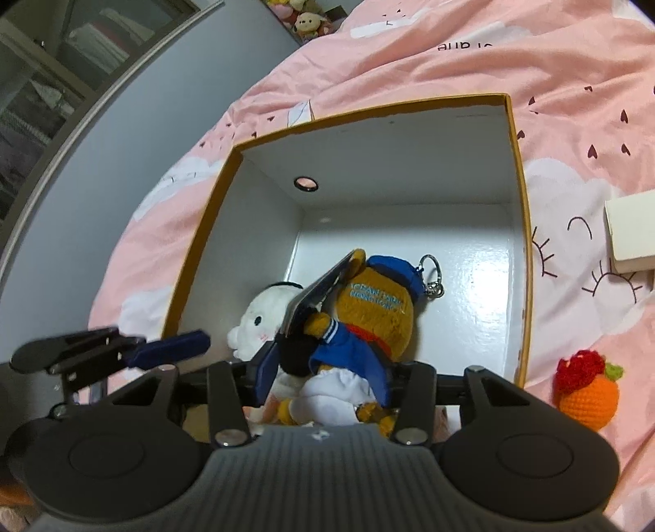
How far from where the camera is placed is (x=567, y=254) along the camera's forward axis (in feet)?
0.573

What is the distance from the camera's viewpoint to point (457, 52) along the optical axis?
10.91 inches

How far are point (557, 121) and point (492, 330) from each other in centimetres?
21.6

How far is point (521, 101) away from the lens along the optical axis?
0.794 ft

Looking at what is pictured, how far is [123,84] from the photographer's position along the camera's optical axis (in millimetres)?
932

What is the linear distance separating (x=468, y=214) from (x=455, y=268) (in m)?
0.050

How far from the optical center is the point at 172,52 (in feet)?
3.482

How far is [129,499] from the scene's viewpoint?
0.034 metres

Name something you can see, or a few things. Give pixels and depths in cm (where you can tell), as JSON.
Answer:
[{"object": "cream carton", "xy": [633, 233]}, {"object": "bear", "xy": [375, 311], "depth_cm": 18.0}, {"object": "metal keyring", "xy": [432, 278]}, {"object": "crocheted fruit", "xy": [588, 395]}]

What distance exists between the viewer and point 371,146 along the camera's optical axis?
8.13 inches

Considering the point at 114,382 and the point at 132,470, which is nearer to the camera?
the point at 132,470

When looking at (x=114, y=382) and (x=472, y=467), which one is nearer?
(x=472, y=467)

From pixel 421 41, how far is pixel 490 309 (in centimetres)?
40.4

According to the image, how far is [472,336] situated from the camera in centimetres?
20.2

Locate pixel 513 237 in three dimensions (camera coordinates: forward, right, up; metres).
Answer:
(0.208, 0.151, 0.032)

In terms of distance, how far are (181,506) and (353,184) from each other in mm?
259

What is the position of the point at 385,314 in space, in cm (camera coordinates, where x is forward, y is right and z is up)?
(18.0, 3.7, -2.2)

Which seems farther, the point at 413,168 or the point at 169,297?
the point at 169,297
